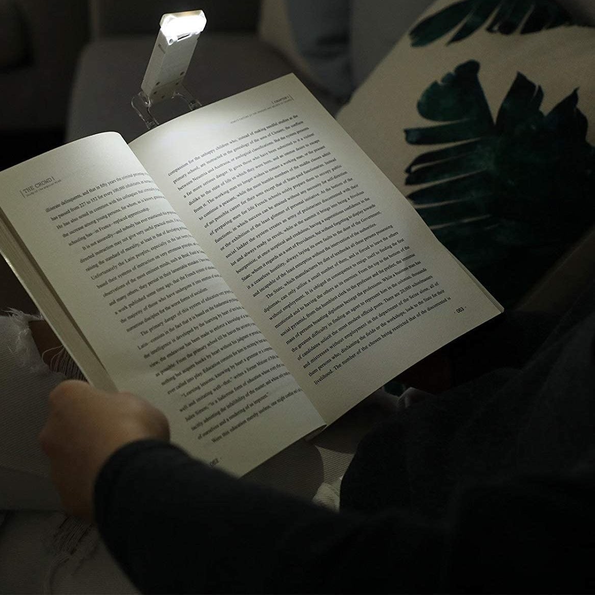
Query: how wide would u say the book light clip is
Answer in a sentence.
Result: The book light clip is roughly 2.4 centimeters across.
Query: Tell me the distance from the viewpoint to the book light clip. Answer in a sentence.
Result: The distance between the lens and the book light clip is 66.7 centimeters.
